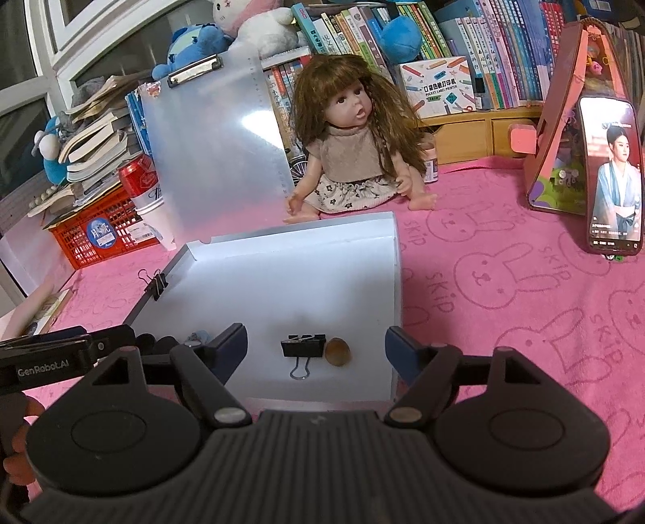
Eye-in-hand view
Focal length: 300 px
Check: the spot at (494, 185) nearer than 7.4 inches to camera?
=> no
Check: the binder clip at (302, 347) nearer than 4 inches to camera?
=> no
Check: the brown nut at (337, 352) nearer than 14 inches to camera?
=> yes
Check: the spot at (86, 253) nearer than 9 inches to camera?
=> no
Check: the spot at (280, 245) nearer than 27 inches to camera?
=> yes
